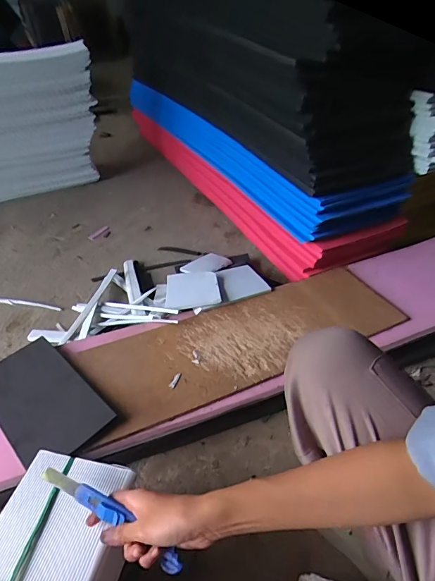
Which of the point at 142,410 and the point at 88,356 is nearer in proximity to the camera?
the point at 142,410

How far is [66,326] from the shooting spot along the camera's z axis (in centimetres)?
98.1

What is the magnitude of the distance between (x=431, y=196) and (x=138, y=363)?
93.4cm

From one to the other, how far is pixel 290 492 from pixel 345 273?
68.5 cm

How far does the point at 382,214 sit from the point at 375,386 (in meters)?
0.731

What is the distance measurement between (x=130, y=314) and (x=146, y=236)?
0.426 m

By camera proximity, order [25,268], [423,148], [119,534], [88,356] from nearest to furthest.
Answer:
[119,534] < [88,356] < [423,148] < [25,268]

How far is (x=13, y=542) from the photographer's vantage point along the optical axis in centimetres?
41.6

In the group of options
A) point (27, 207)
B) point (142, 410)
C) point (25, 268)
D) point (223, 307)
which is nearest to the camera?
point (142, 410)

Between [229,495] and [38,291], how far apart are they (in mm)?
882

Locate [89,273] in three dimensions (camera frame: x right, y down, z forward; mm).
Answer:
(-369, -50, 1127)

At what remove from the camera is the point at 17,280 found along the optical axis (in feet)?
3.621

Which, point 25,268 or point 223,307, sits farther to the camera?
point 25,268

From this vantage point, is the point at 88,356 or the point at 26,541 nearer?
the point at 26,541

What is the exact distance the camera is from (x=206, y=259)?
112.1 cm

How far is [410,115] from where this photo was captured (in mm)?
1019

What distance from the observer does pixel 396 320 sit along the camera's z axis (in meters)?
0.843

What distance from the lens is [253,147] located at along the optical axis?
108.4 cm

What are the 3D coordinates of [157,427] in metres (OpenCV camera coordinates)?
(-0.104, 0.236, 0.674)

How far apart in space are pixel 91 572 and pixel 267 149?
941 millimetres

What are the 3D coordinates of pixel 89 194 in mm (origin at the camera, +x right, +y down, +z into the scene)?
(-466, -348, 1426)

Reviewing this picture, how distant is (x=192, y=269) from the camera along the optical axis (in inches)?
41.85

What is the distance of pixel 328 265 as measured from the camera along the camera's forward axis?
1007 mm
